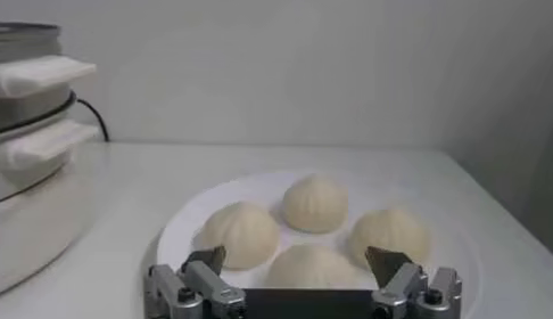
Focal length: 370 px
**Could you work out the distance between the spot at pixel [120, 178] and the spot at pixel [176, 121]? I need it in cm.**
Around 16.3 cm

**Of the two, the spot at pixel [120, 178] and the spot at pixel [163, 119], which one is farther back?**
The spot at pixel [163, 119]

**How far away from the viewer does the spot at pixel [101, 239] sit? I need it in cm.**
Around 42.0 cm

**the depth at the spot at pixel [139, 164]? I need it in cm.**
Around 61.2 cm

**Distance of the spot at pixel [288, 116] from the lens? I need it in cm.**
Around 67.0 cm

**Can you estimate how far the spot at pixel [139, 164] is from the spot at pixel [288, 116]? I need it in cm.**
Around 26.7 cm

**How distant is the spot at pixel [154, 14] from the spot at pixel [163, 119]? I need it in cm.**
Around 17.8 cm

